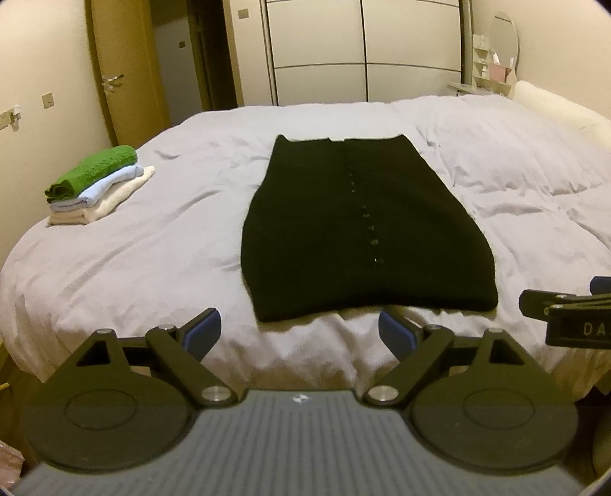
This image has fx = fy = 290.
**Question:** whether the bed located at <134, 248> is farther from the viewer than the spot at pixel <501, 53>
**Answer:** nope

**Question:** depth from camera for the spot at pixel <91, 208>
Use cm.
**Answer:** About 56.4cm from the camera.

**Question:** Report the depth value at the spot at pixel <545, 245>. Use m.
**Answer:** Approximately 0.365m.

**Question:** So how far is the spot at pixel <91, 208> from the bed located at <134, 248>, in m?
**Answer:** My estimate is 0.262m.

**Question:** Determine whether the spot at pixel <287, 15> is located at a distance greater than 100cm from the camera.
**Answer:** yep

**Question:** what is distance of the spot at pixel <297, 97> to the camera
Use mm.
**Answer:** 2145mm from the camera.

